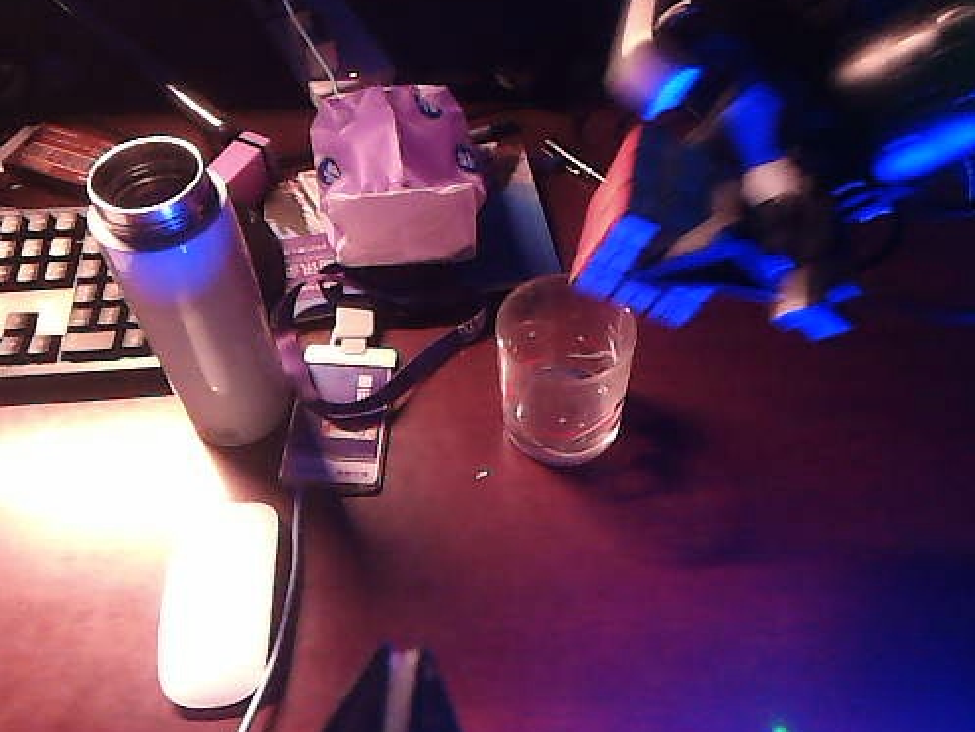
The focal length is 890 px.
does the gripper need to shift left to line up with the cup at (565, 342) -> Nope.
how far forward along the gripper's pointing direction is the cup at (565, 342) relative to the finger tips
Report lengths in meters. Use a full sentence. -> In the gripper's forward direction, the gap from the tips to the cup at (565, 342) measures 0.388 meters.
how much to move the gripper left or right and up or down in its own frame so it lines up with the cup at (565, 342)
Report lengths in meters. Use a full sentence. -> To line the gripper up with the cup at (565, 342) in its own frame, it should move 0.051 meters right and 0.197 meters down.
